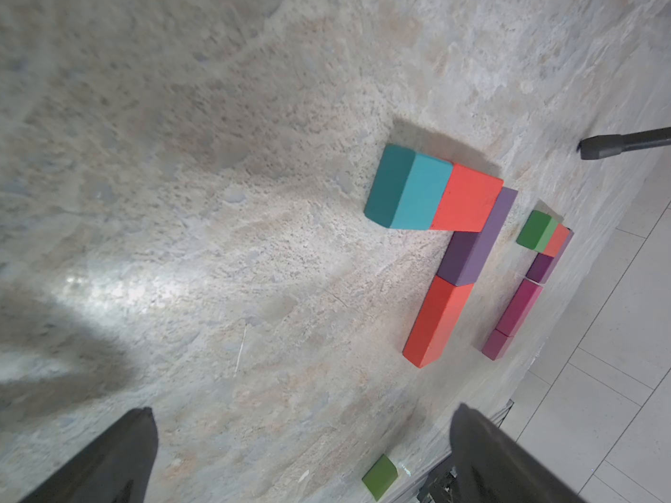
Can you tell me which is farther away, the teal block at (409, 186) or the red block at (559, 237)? the red block
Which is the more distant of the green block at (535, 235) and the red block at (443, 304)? the green block
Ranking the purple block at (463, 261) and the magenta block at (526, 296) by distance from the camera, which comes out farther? the magenta block
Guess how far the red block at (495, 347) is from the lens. around 35.5 cm
